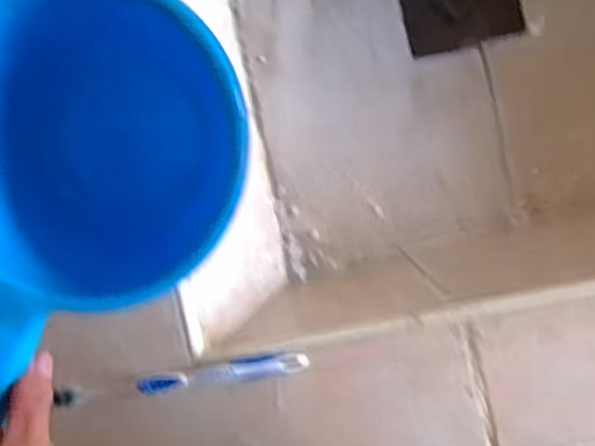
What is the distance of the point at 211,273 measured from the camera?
481 millimetres

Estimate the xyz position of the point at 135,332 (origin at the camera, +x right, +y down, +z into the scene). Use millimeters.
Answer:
(-110, 74, 429)

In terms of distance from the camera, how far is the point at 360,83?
24.50 inches

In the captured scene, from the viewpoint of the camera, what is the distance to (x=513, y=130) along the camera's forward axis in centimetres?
62.5

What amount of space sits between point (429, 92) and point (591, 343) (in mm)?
283

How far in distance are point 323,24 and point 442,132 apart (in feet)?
0.501

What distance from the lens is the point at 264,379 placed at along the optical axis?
0.419m

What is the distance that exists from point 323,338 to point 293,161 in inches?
9.01

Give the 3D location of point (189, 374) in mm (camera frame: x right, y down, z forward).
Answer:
(-70, 98, 414)

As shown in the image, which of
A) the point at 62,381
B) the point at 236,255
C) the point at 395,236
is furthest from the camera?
the point at 395,236

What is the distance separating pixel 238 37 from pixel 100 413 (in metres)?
0.381

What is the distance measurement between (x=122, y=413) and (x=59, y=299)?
14.6cm

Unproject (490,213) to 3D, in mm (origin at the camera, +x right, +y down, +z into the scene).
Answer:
(175, -8, 614)

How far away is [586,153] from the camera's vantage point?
0.623 meters

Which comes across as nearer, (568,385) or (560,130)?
(568,385)

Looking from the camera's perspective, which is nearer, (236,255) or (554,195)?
(236,255)

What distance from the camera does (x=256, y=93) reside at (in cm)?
62.5

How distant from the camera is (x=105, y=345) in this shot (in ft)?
1.386

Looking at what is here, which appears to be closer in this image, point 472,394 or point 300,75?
point 472,394

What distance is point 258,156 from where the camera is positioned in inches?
24.28

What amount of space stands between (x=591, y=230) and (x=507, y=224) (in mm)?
72

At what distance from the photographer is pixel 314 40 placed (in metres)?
0.632

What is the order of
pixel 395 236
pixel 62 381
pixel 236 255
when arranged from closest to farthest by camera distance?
1. pixel 62 381
2. pixel 236 255
3. pixel 395 236
